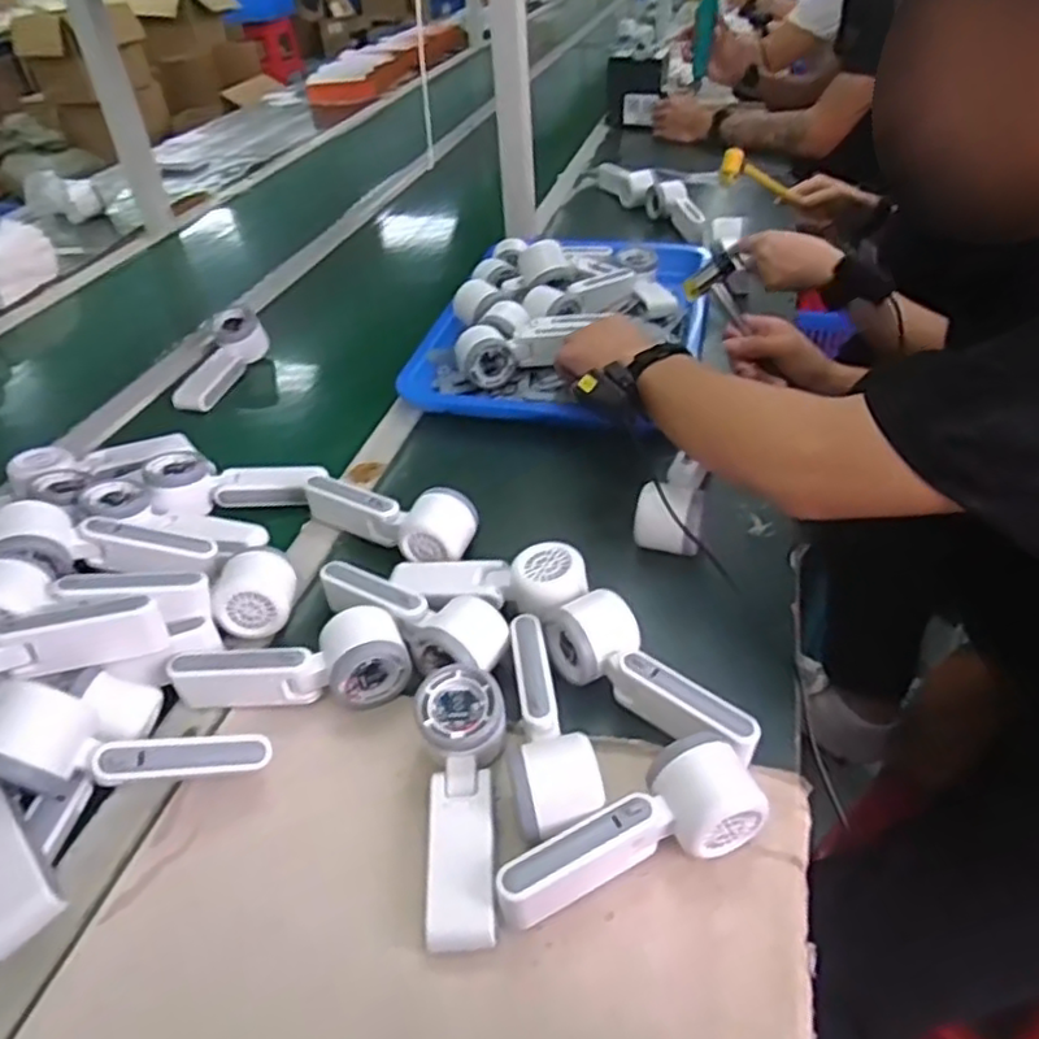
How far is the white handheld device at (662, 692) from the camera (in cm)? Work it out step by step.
Edge pixels: (568, 601), (748, 764)
True size ≈ 17.1 cm
Apparent size = √((748 − 568)² + (764 − 601)²) = 243 px
Focal length ≈ 770 px
Distance from the camera = focal length × true size / apparent size = 770 × 17.1 / 243 = 54.2 cm
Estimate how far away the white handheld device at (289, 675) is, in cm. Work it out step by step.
Edge pixels: (183, 702), (404, 640)
True size ≈ 16.9 cm
Apparent size = √((404 − 183)² + (702 − 640)²) = 230 px
Distance from the camera = focal length × true size / apparent size = 770 × 16.9 / 230 = 56.6 cm
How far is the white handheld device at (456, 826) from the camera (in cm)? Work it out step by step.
Edge pixels: (459, 665), (459, 953)
True size ≈ 18.1 cm
Apparent size = 953 − 665 = 288 px
Distance from the camera = focal length × true size / apparent size = 770 × 18.1 / 288 = 48.4 cm
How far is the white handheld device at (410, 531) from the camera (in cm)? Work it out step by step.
Edge pixels: (309, 512), (477, 528)
True size ≈ 15.1 cm
Apparent size = √((477 − 309)² + (528 − 512)²) = 169 px
Distance from the camera = focal length × true size / apparent size = 770 × 15.1 / 169 = 68.8 cm
